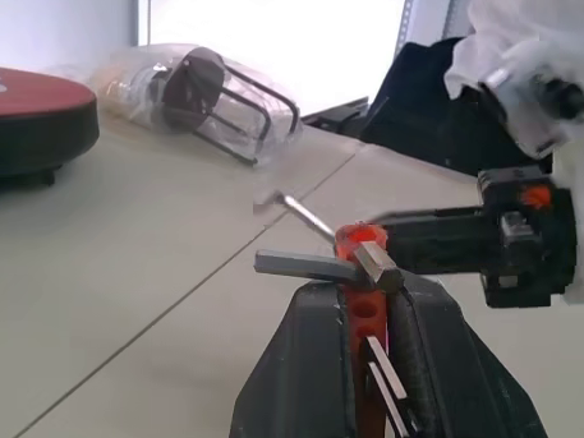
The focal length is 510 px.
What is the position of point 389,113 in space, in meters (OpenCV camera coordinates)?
(0.165, -0.179, 0.856)

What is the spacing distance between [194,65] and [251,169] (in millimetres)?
141

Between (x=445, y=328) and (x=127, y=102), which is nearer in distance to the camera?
(x=445, y=328)

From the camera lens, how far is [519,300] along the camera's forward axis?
0.205 metres

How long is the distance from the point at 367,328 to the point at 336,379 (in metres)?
0.021

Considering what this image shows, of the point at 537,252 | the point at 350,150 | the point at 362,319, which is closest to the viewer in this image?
the point at 362,319

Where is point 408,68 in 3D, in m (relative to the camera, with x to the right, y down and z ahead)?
(0.209, -0.269, 0.906)

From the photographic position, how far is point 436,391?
0.061 m

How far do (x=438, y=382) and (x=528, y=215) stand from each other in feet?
0.516

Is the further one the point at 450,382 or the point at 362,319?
the point at 362,319

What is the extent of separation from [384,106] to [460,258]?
27.77 inches

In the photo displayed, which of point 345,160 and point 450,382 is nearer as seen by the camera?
point 450,382

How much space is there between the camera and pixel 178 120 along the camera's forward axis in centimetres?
62.3

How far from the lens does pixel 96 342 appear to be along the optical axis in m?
0.302

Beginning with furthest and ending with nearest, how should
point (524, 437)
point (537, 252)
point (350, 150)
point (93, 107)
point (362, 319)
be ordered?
point (350, 150), point (93, 107), point (537, 252), point (362, 319), point (524, 437)

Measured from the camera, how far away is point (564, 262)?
0.641 feet

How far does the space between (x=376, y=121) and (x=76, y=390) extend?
0.696m

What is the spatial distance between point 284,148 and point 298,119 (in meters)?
0.042

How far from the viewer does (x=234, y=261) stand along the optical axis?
1.333ft

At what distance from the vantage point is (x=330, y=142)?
29.42 inches

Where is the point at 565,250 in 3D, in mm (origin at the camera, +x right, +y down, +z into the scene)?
(109, 13, 194)

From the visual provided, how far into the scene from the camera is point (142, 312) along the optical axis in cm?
33.3

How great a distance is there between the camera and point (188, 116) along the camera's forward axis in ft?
2.019
